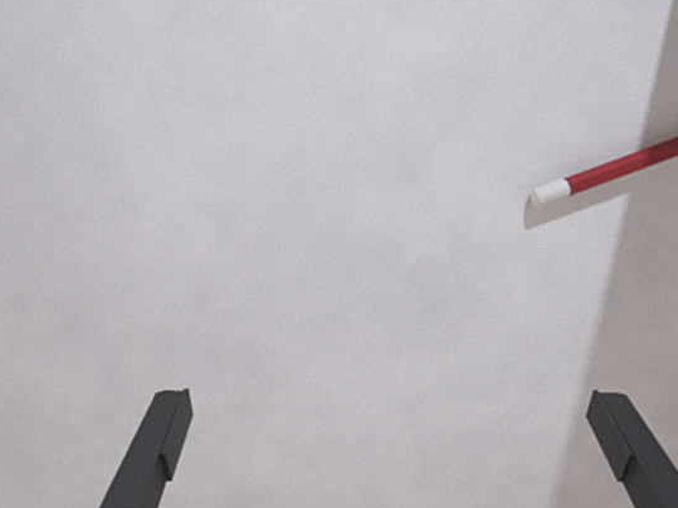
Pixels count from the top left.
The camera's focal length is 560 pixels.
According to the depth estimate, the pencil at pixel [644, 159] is 21cm from the camera.
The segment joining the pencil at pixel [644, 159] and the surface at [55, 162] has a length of 22cm.
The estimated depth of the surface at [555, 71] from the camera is 20cm.
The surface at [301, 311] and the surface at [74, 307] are 9cm apart.
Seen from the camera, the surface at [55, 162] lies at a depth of 20cm.
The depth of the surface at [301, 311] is 23cm.
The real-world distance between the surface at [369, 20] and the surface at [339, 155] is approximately 5cm.
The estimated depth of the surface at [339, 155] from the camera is 21cm.
